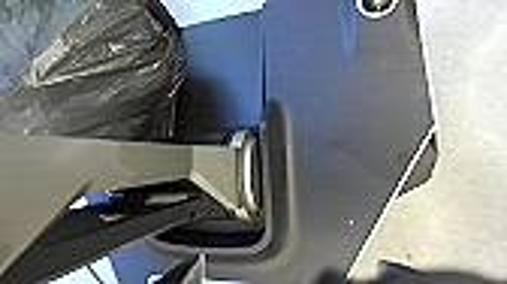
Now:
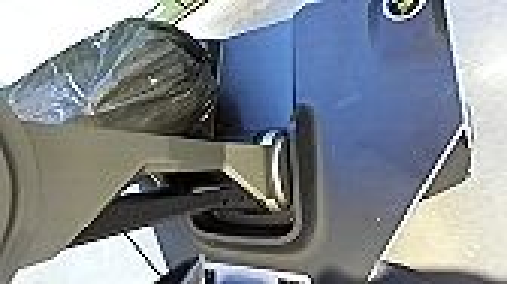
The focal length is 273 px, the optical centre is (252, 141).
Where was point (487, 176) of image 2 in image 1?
[441, 91]
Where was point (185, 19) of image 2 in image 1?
hidden
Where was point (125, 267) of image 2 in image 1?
out of view
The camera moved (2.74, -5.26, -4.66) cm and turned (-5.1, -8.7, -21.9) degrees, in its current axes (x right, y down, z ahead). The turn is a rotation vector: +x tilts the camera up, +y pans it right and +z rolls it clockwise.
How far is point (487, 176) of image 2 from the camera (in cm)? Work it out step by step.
Same point in image 1: (441, 91)
Lens distortion: small
Corrected for the turn = (441, 91) rotated by (5.1, 8.7, 21.9) degrees = (523, 152)
Parallax in x = 523 − 487 = 36 px
Pixels from centre = 523 − 252 = 271 px
Depth = (focal length × move right − pixels from centre × move ahead) / parallax = (273 × 2.74 − 271 × (-4.66)) / 36 = (748.02 − (-1262.86)) / 36 = 2010.88 / 36 = 55.9 cm
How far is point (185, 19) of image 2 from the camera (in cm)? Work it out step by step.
Same point in image 1: hidden, so can't triangulate
Estimated depth ≈ 94.0 cm
